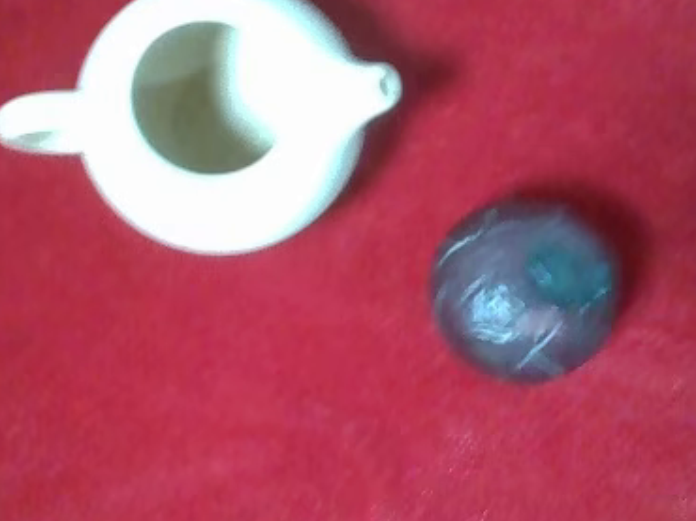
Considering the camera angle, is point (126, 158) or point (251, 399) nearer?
point (126, 158)

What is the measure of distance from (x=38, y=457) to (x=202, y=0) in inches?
6.50

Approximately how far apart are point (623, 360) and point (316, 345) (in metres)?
0.103

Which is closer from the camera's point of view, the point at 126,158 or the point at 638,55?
the point at 126,158

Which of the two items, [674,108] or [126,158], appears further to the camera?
[674,108]

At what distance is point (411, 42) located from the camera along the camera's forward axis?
39.3 centimetres

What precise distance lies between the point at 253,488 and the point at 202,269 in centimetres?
7.6

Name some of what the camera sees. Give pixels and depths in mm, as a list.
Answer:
- ball (527, 290): 339 mm

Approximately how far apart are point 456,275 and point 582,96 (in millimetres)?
90

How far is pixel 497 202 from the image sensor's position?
0.390 m

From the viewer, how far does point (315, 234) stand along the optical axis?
0.391 meters

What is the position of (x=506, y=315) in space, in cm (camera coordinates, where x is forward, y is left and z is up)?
(34.0, -4.7, -1.6)

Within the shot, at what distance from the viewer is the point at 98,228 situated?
393mm

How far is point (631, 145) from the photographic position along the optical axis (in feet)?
1.280

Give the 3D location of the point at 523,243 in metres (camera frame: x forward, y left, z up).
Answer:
(0.342, -0.053, 0.005)

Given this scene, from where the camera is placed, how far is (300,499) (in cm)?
38.8

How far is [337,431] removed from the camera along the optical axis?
15.28 inches

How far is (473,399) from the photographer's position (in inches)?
15.27
